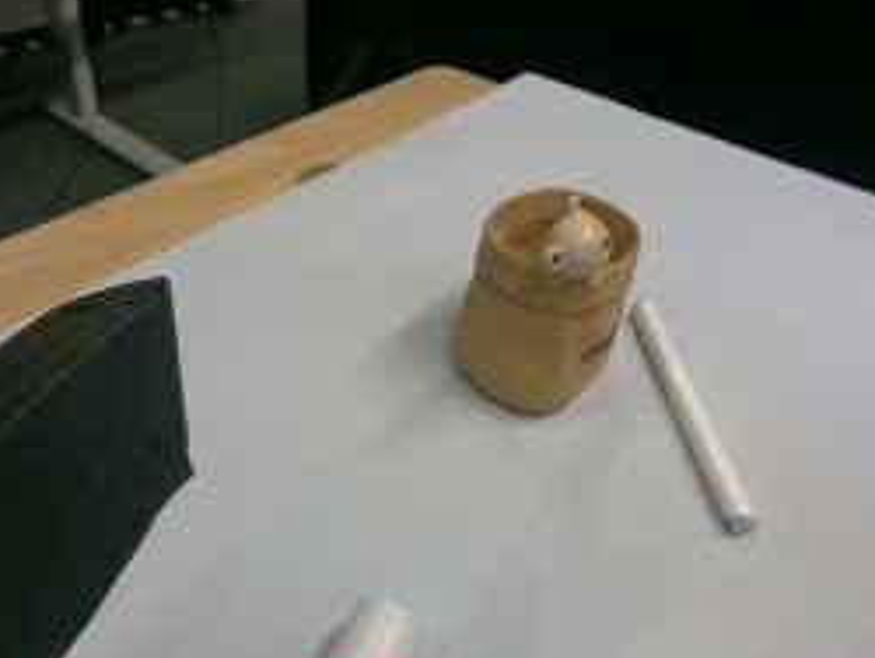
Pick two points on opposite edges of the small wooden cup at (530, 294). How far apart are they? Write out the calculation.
Actual size ≈ 7.0 cm
Edge pixels: (473, 278), (621, 321)
Size in pixels = √((621 − 473)² + (321 − 278)²) = 154 px
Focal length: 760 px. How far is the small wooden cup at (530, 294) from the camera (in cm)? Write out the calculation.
Depth = focal length × actual size / size in pixels = 760 × 7.0 / 154 = 34.5 cm
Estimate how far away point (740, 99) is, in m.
1.00
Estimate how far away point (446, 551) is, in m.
0.29
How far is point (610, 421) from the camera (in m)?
0.36
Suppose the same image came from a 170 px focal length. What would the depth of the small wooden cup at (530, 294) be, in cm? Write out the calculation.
Depth = focal length × actual size / size in pixels = 170 × 7.0 / 154 = 7.7 cm
